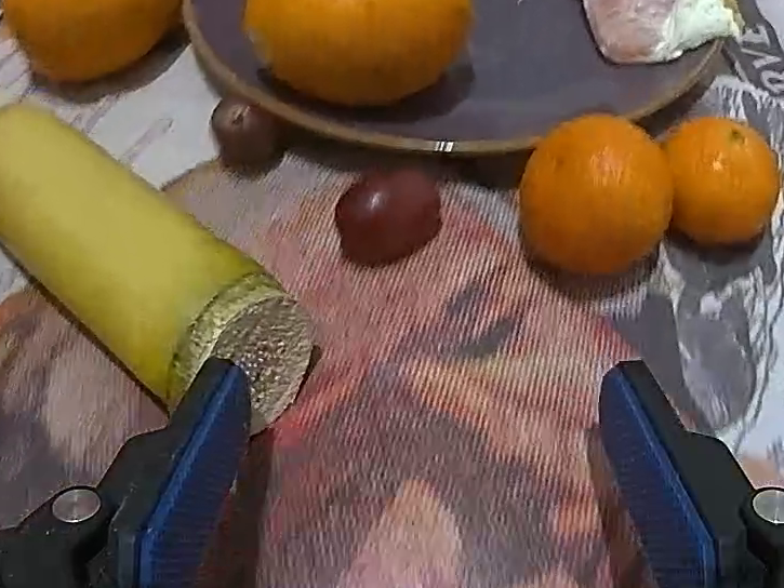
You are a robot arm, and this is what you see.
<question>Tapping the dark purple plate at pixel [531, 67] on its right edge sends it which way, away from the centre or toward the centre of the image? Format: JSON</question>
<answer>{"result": "toward the centre"}</answer>
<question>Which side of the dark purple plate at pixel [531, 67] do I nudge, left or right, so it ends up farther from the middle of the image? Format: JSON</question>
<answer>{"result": "left"}</answer>
